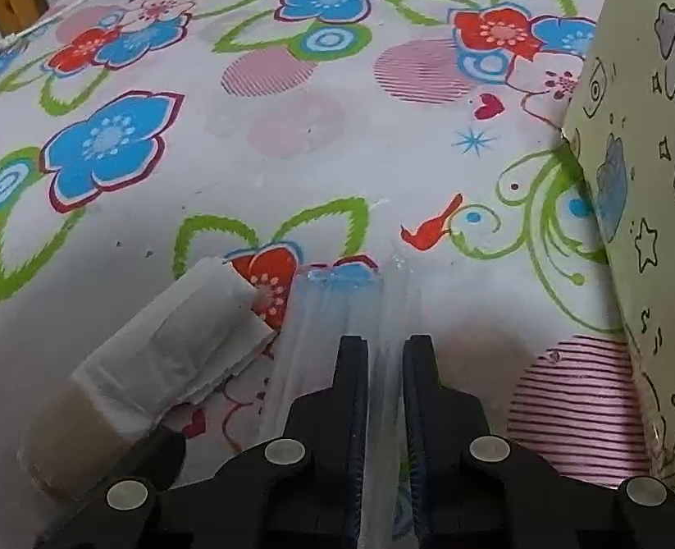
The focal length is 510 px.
Q: Say the depth of the surface at [31, 446].
A: The range from the camera to the surface at [31, 446] is 131 mm.
Q: Depth of the surface at [262, 71] from the viewer?
A: The surface at [262, 71] appears at a camera distance of 259 mm.
Q: Which one is farther, camera-wise: the surface at [122, 57] or the surface at [68, 335]?
A: Between the surface at [122, 57] and the surface at [68, 335], the more distant from the lens is the surface at [122, 57].
